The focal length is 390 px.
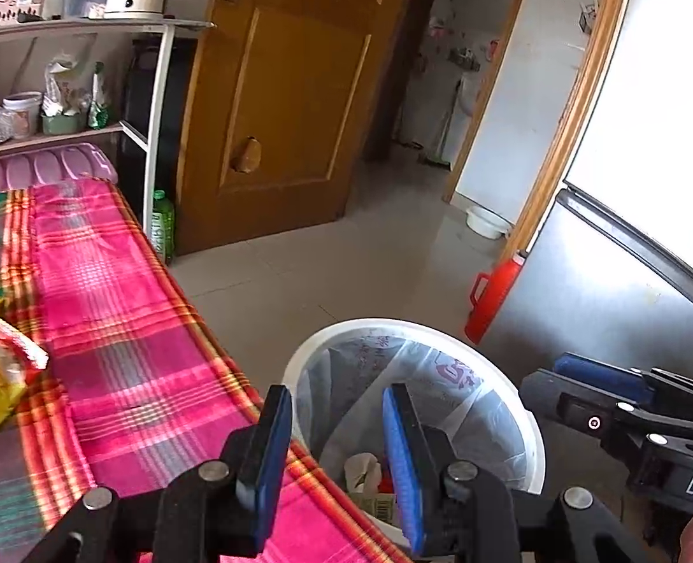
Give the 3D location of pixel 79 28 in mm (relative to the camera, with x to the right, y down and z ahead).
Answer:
(-586, -573, 581)

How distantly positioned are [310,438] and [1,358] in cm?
31.2

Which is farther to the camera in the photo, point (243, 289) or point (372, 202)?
point (372, 202)

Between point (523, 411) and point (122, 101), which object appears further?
point (122, 101)

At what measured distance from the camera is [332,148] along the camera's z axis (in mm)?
1456

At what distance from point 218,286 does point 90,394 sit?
0.976m

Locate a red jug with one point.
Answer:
(491, 297)

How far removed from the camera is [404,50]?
252.4cm

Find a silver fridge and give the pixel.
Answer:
(692,144)

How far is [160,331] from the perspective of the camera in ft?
0.797

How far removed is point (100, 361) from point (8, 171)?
3.223 ft

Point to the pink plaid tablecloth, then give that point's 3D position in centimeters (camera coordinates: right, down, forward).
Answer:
(137, 367), at (-12.7, 5.2, 21.2)

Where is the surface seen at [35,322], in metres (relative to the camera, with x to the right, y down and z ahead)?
(-0.212, 0.026, 0.205)

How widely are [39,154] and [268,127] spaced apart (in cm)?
74.0

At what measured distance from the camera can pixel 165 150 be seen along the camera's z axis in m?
1.035

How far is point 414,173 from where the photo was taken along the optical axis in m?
3.013

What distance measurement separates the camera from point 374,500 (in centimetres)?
34.2

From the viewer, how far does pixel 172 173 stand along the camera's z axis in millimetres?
1063

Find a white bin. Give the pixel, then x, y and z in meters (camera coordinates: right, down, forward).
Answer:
(489, 372), at (0.149, 0.093, 0.381)

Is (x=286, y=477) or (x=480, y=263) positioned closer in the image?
(x=286, y=477)

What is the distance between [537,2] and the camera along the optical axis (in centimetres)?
173.5
